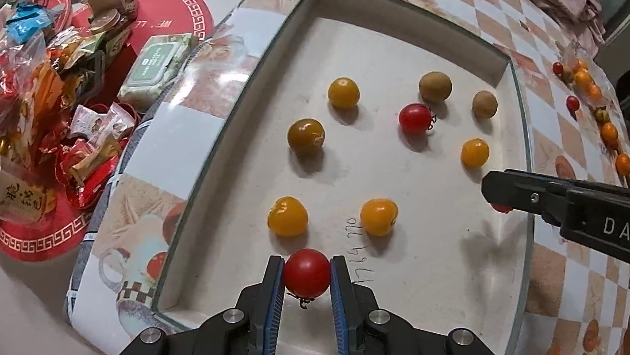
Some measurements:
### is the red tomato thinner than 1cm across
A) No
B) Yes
A

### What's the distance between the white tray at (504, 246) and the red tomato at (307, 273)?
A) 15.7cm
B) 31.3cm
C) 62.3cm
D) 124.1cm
A

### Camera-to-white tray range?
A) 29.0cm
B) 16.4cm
B

